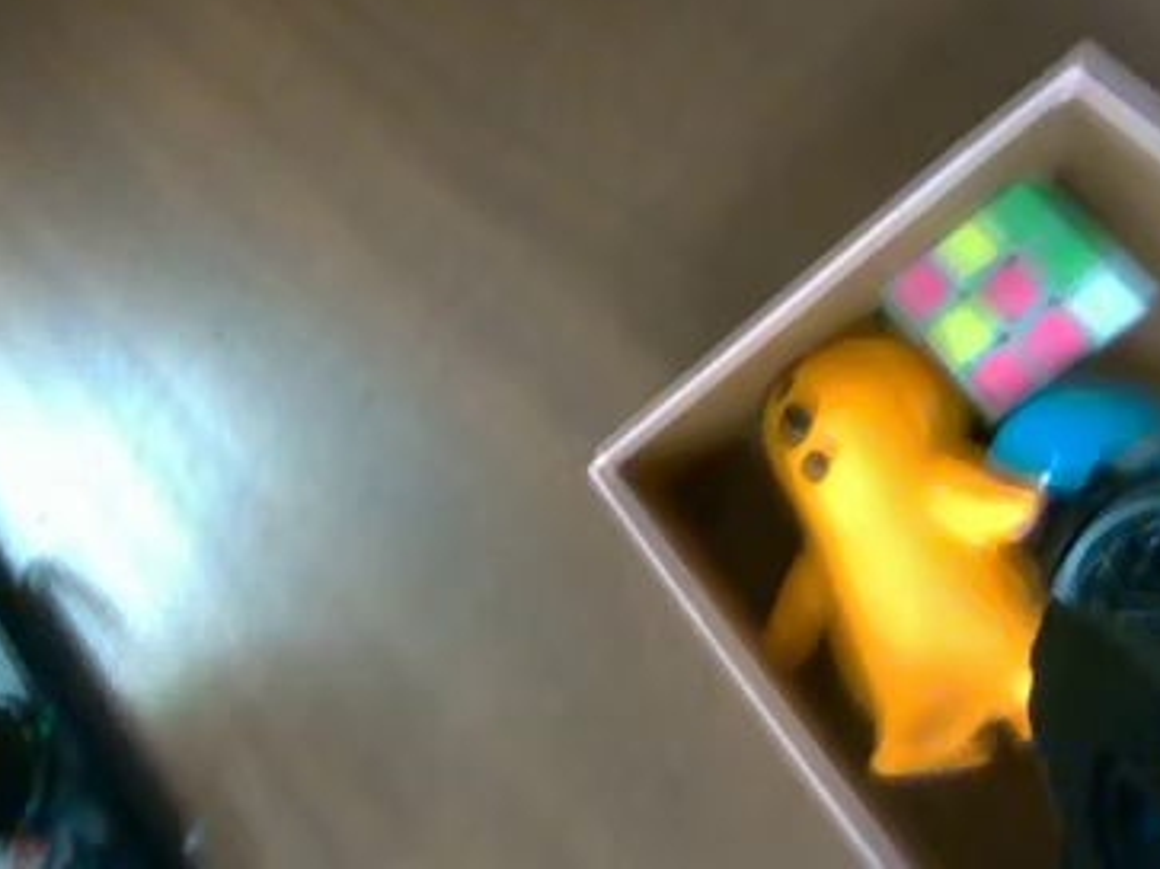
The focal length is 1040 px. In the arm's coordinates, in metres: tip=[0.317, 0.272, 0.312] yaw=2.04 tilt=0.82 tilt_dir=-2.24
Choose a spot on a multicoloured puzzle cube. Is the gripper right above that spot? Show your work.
Multicoloured puzzle cube: pixel (1020, 295)
Where the gripper would land: (824, 624)
Error right in the image: about 0.070 m
Error up in the image: about 0.100 m
Image right, in the arm's axes = (cos(yaw), sin(yaw)) = (cos(2.04), sin(2.04)) = (-0.452, 0.892)
Image up, in the arm's axes = (-sin(yaw), cos(yaw)) = (-0.892, -0.452)
Move = error right * image right + error up * image up = 0.070 * (-0.452, 0.892) + 0.100 * (-0.892, -0.452) = (-0.121, 0.017) m
Target = tip + move = (0.317, 0.272) + (-0.121, 0.017) = (0.196, 0.289) m
Length of the move = sqrt((-0.121)^2 + 0.017^2) = 0.122 m
Lined up (within 0.02 m)? 0.122 >= 0.02, so no
